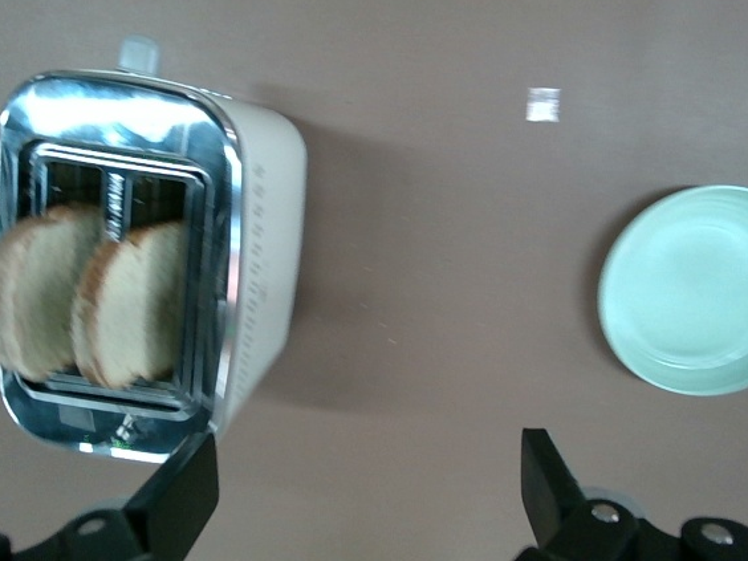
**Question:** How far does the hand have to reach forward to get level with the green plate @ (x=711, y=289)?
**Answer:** The green plate @ (x=711, y=289) is 32.0 cm ahead.

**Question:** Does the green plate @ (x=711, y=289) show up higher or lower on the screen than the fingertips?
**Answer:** The green plate @ (x=711, y=289) is higher in the image.

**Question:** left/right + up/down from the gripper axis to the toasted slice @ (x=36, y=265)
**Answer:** Shift 19.9 cm left and 4.1 cm up.

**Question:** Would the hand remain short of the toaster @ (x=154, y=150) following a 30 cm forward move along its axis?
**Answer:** No.

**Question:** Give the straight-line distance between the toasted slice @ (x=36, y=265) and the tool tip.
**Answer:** 24.1 cm, roughly.

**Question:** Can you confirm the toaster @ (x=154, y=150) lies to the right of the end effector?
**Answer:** No.

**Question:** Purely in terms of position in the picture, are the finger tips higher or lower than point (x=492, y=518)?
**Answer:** The finger tips are higher in the picture.

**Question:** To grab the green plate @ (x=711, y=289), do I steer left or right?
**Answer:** Right.

